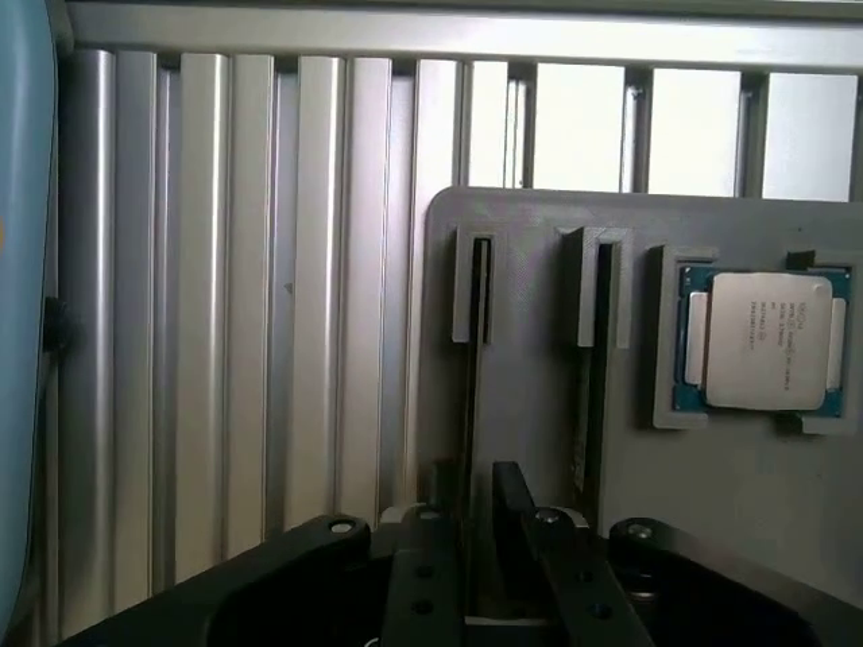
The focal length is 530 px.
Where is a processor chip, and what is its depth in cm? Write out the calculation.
Location: (761, 337)
Opposite edges: (768, 409), (778, 272)
Size in pixels = sqrt((778 - 768)**2 + (409 - 272)**2) = 137 px
Physical size ~ 4.3 cm
Depth = focal length * physical size / size in pixels = 530 * 4.3 / 137 = 16.6 cm
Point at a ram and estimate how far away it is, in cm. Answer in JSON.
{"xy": [472, 392], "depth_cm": 17.2}
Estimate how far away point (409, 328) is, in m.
0.186
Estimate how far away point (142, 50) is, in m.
0.183
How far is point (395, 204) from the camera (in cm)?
18.7
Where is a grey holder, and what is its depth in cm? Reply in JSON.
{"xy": [540, 270], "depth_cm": 17.9}
